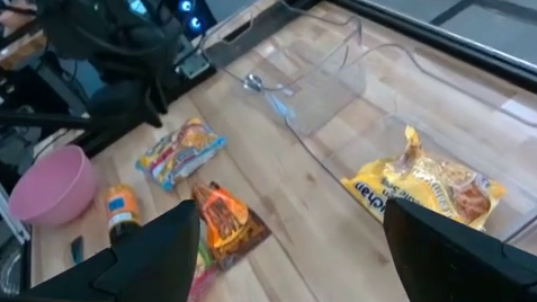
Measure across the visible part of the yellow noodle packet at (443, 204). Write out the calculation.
Physical size ≈ 12.4 cm
Edges: (376, 160), (483, 230)
Size in pixels = sqrt((483 - 376)^2 + (230 - 160)^2) = 128 px
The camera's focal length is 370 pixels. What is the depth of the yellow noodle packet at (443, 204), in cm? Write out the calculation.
Distance = focal length * physical size / size in pixels = 370 * 12.4 / 128 = 35.8 cm
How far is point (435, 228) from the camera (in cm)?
8.7
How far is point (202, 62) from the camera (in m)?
0.761
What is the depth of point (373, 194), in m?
0.390
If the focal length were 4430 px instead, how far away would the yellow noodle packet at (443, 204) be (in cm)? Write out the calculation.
Distance = focal length * physical size / size in pixels = 4430 * 12.4 / 128 = 429.2 cm
